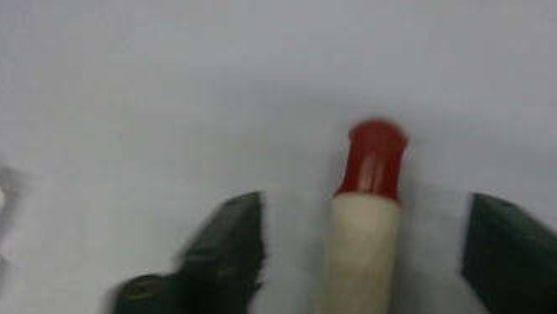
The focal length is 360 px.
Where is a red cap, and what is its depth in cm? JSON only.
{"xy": [379, 139], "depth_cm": 12.3}
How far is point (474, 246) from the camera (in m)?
0.091
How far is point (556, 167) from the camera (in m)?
0.141
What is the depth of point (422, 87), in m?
0.155
